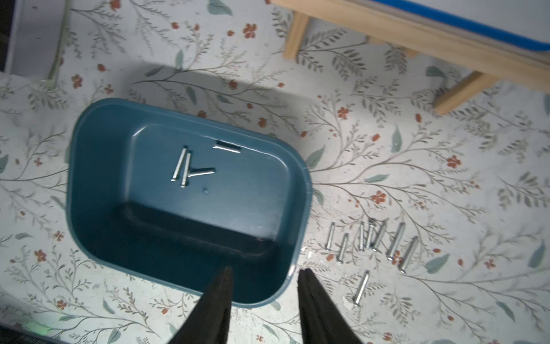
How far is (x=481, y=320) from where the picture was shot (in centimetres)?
24.4

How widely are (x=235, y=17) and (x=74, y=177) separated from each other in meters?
0.239

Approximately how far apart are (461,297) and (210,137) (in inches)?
14.53

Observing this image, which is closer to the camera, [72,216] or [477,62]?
[477,62]

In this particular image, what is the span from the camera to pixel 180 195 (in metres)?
0.256

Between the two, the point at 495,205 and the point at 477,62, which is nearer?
the point at 477,62

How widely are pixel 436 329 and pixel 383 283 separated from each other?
0.294 feet

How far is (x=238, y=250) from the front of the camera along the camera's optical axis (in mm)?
258

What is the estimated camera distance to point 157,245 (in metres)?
0.246

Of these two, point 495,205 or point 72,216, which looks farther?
point 495,205

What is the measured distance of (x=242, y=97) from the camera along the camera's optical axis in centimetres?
23.9

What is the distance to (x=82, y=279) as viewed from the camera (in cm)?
28.7

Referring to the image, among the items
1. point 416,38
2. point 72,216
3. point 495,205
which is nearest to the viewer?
point 416,38

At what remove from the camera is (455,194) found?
231 millimetres

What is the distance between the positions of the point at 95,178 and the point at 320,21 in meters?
0.307

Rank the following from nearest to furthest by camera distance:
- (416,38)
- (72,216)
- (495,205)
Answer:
(416,38) < (72,216) < (495,205)

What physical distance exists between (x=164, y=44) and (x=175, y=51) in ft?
0.050

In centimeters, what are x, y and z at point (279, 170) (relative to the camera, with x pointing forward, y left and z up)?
(24.2, -1.5, -0.2)

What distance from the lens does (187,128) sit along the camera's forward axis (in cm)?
24.4

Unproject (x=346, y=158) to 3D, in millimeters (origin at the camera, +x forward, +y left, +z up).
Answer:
(236, -97, 12)

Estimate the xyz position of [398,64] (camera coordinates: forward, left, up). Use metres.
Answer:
(0.220, -0.150, 0.111)

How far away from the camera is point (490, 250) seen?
0.234m

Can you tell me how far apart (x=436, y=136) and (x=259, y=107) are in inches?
8.34
